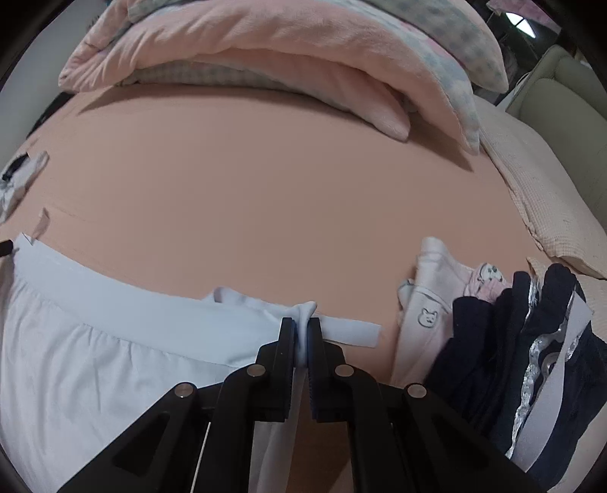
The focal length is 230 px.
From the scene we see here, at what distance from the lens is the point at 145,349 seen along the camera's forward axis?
0.11m

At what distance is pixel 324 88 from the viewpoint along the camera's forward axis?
0.25m

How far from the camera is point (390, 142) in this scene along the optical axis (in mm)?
247

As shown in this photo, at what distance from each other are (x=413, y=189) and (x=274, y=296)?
171 millimetres

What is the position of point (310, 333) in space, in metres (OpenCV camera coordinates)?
(0.004, 0.034, 0.106)

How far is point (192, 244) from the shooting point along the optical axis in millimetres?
151

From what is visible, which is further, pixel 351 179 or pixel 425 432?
pixel 351 179

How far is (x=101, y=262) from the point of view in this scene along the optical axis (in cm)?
13.5

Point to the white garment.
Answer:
[76, 341]

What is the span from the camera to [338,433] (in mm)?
101

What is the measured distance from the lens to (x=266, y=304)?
0.13 m

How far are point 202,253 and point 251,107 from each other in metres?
0.23

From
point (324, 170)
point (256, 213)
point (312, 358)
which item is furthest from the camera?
point (324, 170)

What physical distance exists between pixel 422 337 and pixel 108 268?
224 millimetres

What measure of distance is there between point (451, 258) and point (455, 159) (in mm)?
217

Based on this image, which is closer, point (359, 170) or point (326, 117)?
point (359, 170)

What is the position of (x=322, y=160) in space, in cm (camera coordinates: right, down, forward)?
(2.0, -9.8, 20.9)

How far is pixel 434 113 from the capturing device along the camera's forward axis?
0.707 ft
